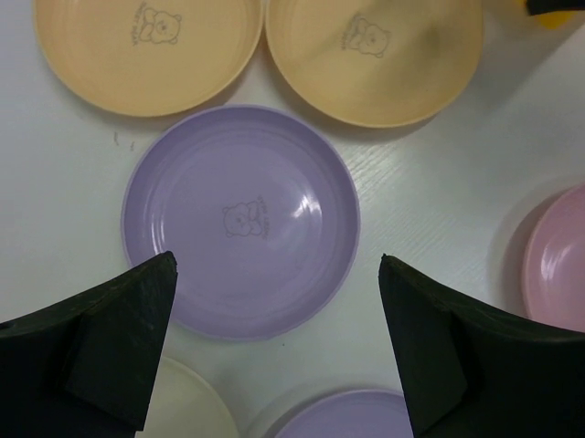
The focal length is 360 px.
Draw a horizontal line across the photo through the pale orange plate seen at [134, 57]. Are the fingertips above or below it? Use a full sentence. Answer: The fingertips appear below the pale orange plate seen at [134, 57] in the photo.
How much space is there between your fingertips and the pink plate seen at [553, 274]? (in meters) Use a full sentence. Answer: The gap from the gripper tips to the pink plate seen at [553, 274] is around 0.307 m.
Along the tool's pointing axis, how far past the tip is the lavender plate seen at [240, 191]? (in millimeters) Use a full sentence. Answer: The axial distance from the jaws to the lavender plate seen at [240, 191] is 146 mm.
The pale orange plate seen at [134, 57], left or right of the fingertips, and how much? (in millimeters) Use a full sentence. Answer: Centering the tool tip on the pale orange plate seen at [134, 57] calls for a sideways translation of 140 mm to the left.
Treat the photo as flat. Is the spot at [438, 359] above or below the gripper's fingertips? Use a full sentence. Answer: In the photo, the spot at [438, 359] is below the gripper's fingertips.
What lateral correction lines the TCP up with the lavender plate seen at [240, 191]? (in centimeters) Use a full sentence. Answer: The lateral shift required before the jaws line up with the lavender plate seen at [240, 191] is 4.2 cm to the left.
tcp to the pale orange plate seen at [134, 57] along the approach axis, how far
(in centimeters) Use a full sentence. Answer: Ignoring sideways offset, the pale orange plate seen at [134, 57] is ahead of the fingertips along the approach axis by 24.6 cm.
